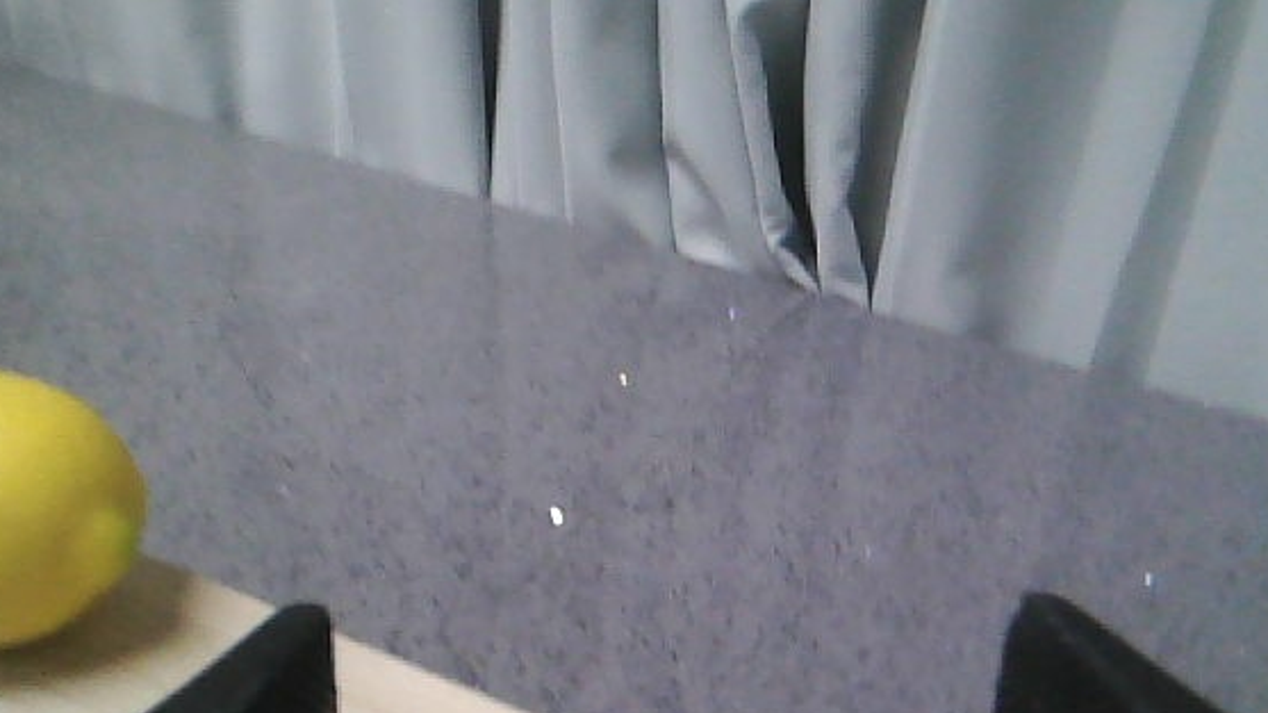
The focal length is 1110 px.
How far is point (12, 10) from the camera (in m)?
0.746
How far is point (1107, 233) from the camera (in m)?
0.512
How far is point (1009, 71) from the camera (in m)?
0.487
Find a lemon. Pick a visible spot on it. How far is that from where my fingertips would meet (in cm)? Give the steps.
Where the fingertips would meet: at (690, 677), depth ≈ 11.7 cm
Lemon: at (46, 488), depth ≈ 25.5 cm
Ahead = object depth - fingertip depth = 25.5 - 11.7 = 13.8 cm
Right of the fingertips ≈ -14.5 cm
Down from the fingertips ≈ -0.6 cm
Distance = sqrt(ahead^2 + right^2 + down^2) = sqrt(13.8^2 + (-14.5)^2 + (-0.6)^2) = 20.0 cm
